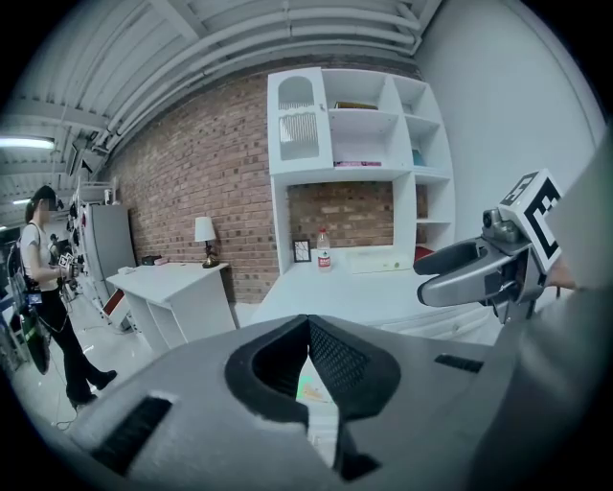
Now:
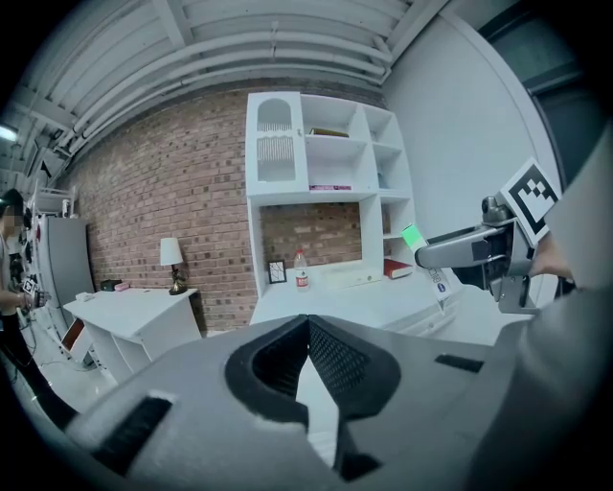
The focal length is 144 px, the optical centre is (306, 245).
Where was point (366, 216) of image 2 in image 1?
[399, 196]
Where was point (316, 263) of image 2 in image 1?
[343, 245]
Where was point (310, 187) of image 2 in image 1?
[335, 163]
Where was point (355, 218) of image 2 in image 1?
[389, 198]
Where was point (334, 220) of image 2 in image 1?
[365, 200]
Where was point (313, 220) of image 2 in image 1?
[342, 199]
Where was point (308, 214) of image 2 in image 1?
[337, 193]
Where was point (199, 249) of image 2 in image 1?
[231, 227]
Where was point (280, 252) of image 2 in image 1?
[306, 232]
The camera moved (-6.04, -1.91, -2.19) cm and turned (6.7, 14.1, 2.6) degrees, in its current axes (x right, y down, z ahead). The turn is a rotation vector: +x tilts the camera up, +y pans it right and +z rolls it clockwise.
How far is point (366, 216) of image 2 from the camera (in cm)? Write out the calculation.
Same point in image 1: (399, 196)
Lens distortion: too large to triangulate
Depth by eye ≈ 91.1 cm
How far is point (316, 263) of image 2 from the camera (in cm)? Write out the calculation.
Same point in image 1: (343, 245)
Lens distortion: small
With the camera's turn undone = (343, 245) rotated by (-6.7, -14.1, -2.6) degrees = (307, 261)
Disparity in x = 307 - 316 = -9 px, too small to triangulate
Depth by eye ≈ 104.9 cm
